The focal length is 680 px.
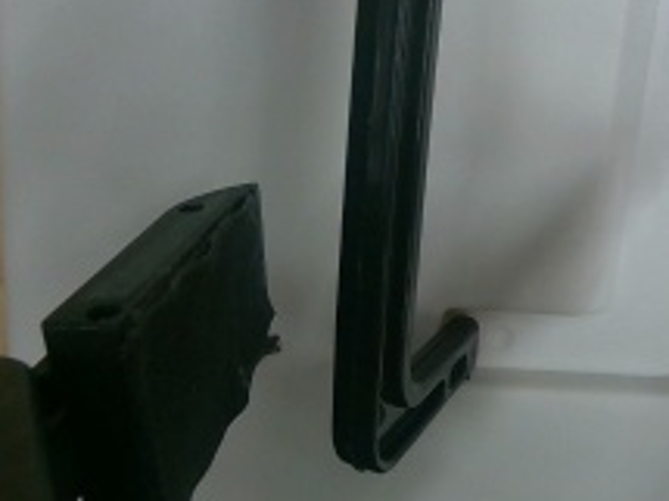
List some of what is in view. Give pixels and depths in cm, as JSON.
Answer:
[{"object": "lid", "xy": [110, 20], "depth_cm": 12.6}]

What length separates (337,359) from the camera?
0.092m

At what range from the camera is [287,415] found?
0.147 m

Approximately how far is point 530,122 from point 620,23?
0.99 inches

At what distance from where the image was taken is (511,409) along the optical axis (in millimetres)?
139

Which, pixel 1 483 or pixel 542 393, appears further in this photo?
pixel 542 393

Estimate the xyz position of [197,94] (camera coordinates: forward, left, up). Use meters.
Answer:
(0.128, 0.024, 0.029)

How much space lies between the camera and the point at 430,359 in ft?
0.386

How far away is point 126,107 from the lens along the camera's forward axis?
5.12 inches

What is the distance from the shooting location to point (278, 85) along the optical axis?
12.6 cm

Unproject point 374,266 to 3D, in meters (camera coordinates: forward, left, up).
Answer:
(0.086, -0.005, -0.002)

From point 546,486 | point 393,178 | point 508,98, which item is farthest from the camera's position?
point 546,486

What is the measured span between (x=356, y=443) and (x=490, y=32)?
7.5 cm

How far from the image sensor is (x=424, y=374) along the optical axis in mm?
112

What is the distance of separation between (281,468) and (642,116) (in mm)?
104

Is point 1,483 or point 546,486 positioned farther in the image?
point 546,486

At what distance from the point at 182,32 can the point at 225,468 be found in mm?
89

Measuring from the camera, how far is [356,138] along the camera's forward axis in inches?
3.25
